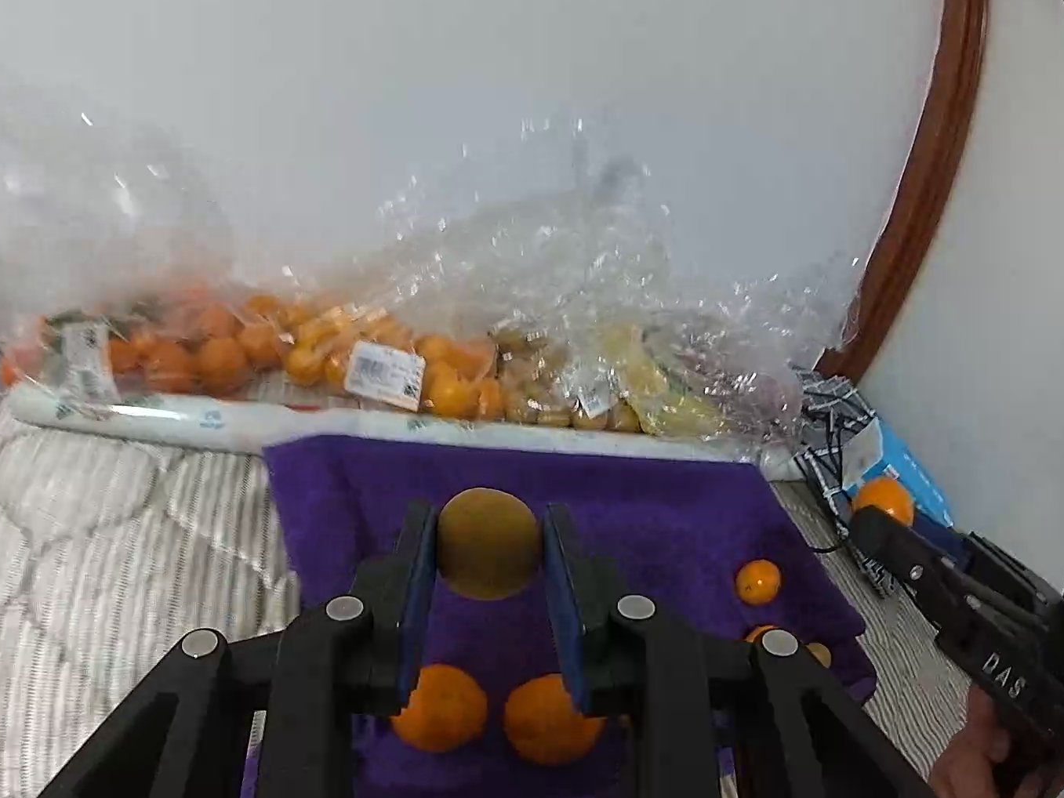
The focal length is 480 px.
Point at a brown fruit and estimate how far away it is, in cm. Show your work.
Pixel: (488, 544)
Edges: (490, 488), (490, 600)
Size in pixels = 600 - 488 = 112 px
Physical size ≈ 2.8 cm
Depth = focal length × physical size / size in pixels = 480 × 2.8 / 112 = 12.0 cm
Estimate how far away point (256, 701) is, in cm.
6.3
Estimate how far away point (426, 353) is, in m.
0.348
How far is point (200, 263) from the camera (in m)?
0.309
